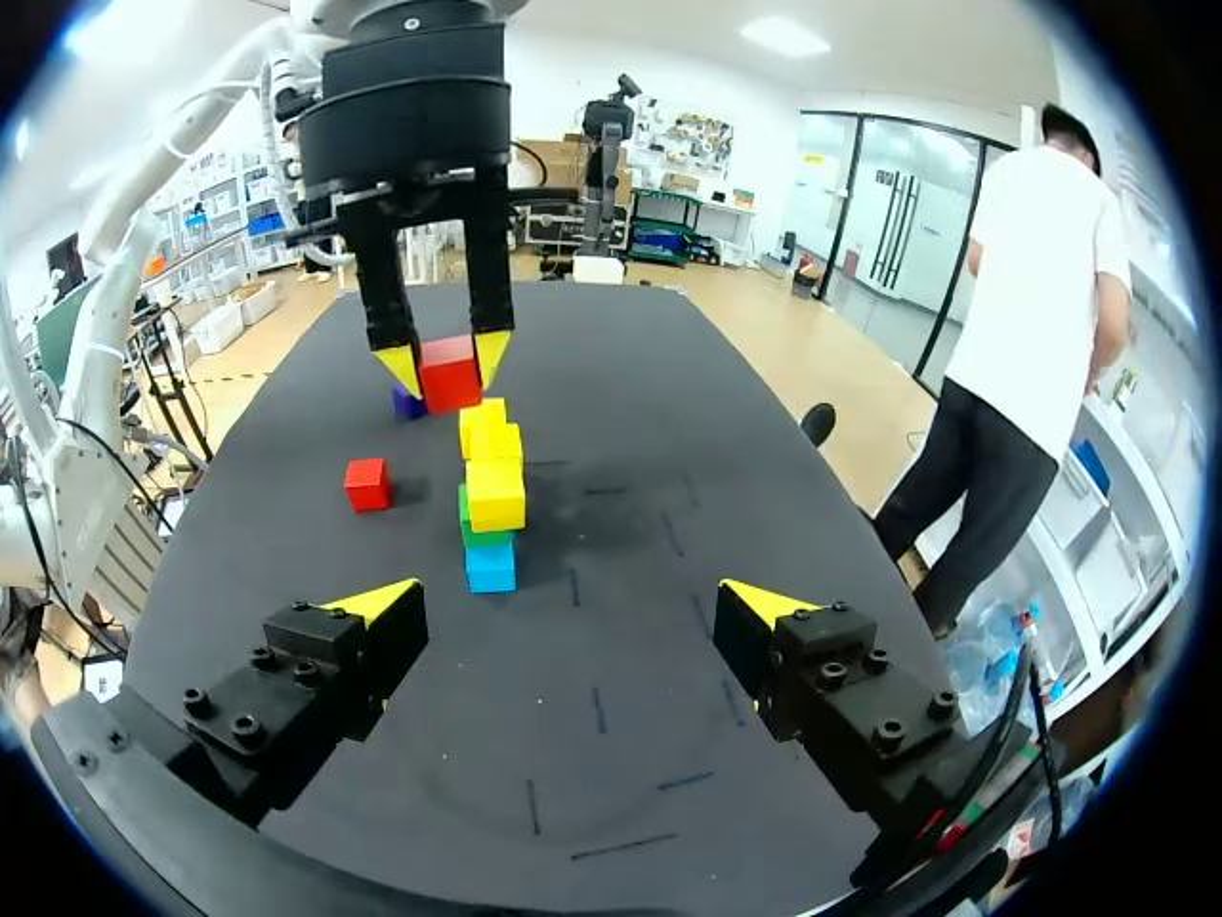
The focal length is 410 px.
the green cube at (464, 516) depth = 23.0 cm
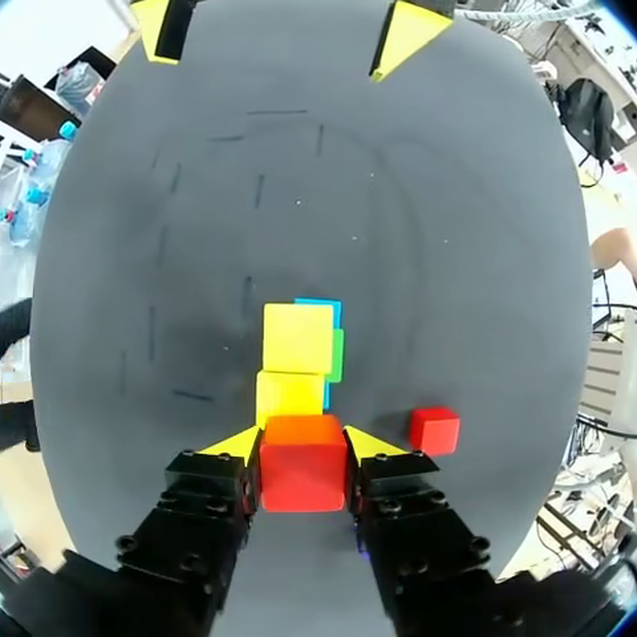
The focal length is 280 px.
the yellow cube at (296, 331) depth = 12.4 cm
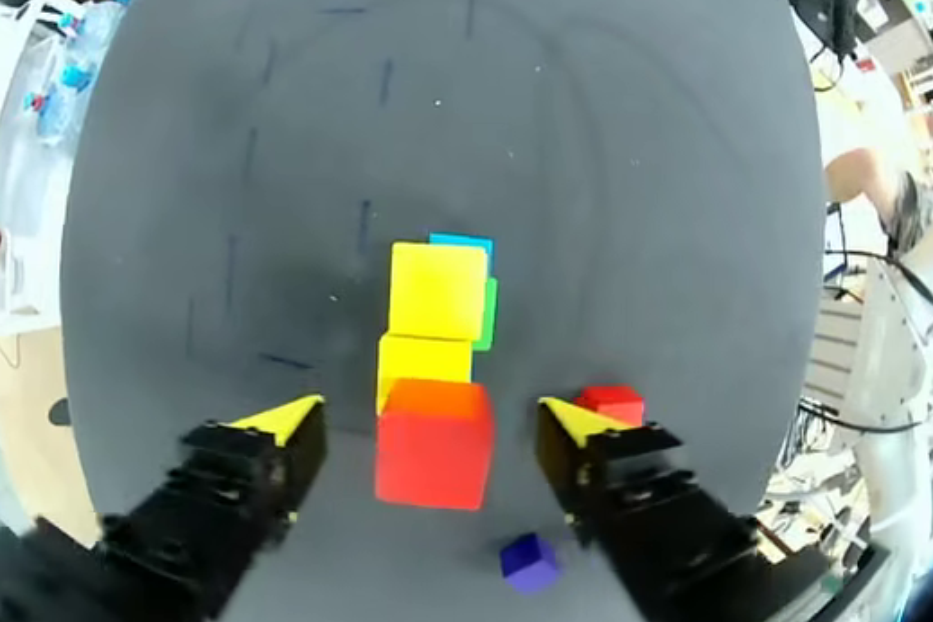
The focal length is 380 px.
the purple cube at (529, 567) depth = 17.9 cm
